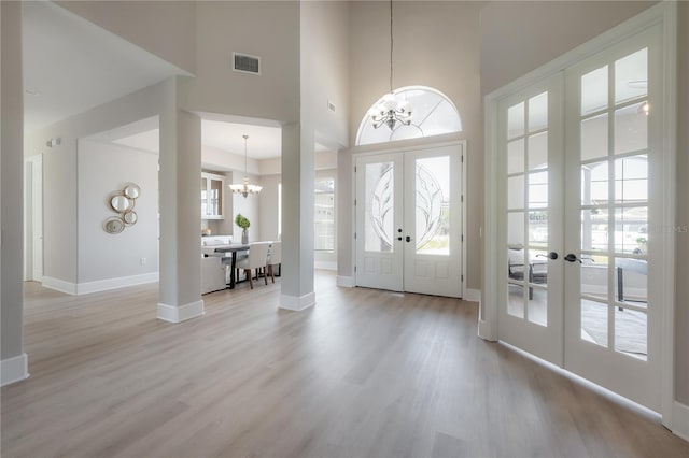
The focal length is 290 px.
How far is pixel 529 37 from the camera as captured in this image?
2445mm

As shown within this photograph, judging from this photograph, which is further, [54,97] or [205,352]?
[54,97]

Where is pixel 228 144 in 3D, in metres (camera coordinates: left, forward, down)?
(2.72, 6.93, -1.99)

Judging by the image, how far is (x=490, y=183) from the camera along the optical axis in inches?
112

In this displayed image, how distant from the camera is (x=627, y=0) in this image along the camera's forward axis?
183 centimetres

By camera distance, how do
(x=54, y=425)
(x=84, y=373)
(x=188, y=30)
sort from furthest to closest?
(x=188, y=30) → (x=84, y=373) → (x=54, y=425)

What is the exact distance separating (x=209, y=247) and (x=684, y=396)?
576 cm

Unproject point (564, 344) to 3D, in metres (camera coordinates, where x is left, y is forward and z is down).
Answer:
(-1.72, 2.30, 0.90)

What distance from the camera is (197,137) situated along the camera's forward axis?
12.1 ft

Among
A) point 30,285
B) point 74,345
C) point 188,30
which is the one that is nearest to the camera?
point 74,345

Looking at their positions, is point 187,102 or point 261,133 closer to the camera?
point 187,102

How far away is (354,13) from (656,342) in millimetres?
6169

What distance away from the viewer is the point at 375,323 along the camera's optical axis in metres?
3.47

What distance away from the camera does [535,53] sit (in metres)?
2.40

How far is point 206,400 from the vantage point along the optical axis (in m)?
1.92

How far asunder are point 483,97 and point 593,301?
201 centimetres

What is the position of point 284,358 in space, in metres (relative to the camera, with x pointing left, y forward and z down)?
(0.52, 2.54, 1.12)

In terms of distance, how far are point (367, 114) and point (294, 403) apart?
4.70 m

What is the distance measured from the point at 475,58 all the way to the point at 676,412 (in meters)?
4.60

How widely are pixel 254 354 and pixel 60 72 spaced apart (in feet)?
12.8

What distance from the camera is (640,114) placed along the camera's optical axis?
185cm

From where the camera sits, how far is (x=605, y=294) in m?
2.02

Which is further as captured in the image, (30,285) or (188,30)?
(30,285)
